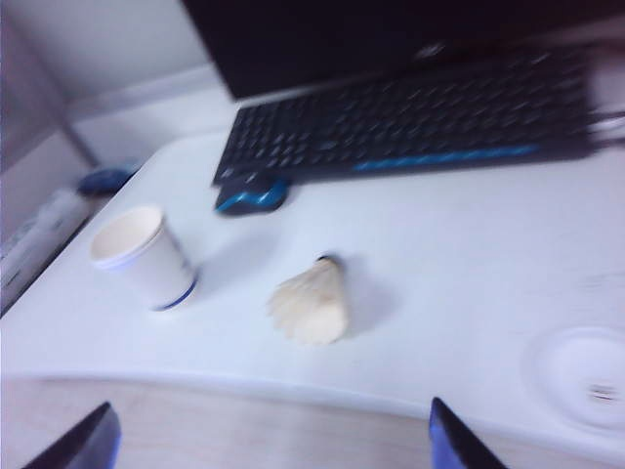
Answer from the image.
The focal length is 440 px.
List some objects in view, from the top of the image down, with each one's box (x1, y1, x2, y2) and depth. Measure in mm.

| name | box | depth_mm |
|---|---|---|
| black monitor | [184, 0, 625, 98] | 547 |
| black keyboard | [214, 48, 592, 185] | 436 |
| black computer mouse | [215, 173, 288, 216] | 505 |
| white paper cup | [91, 206, 196, 311] | 377 |
| white shuttlecock | [269, 257, 349, 345] | 368 |
| white round lid | [524, 326, 625, 431] | 262 |

